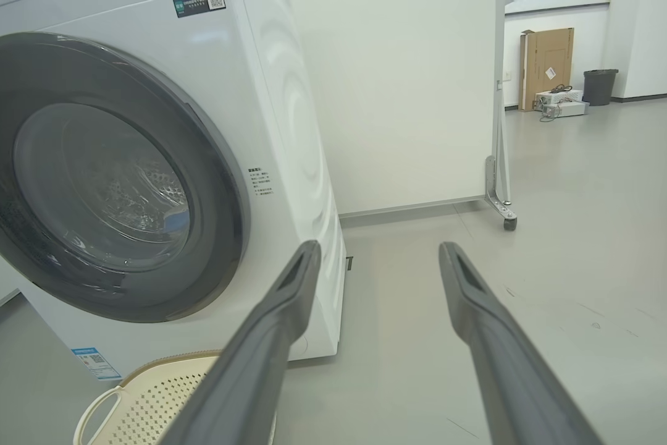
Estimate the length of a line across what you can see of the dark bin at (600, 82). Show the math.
True size ≈ 27.3 cm
Endpoints: (599, 105), (601, 70)
Size in the image = √((601 - 599)² + (105 - 70)²) = 35 px
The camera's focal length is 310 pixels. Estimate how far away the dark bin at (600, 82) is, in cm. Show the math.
Depth = focal length · true size / size in the image = 310 · 27.3 / 35 = 241.8 cm
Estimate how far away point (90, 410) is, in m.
0.469
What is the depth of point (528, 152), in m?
1.835
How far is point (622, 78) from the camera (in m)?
2.428
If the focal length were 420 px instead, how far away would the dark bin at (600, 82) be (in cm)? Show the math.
Depth = focal length · true size / size in the image = 420 · 27.3 / 35 = 327.6 cm
